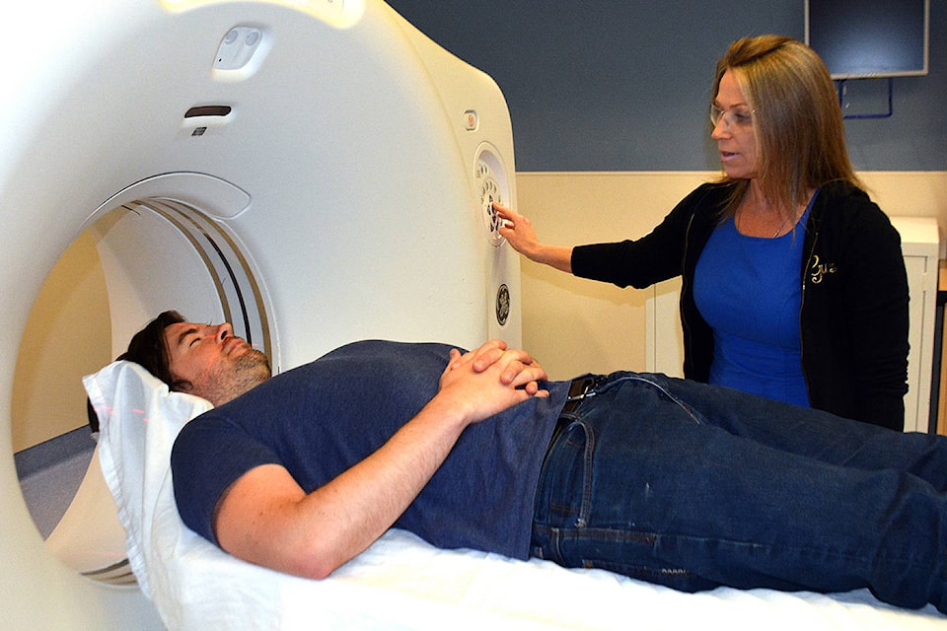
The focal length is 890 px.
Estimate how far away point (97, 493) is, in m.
1.41
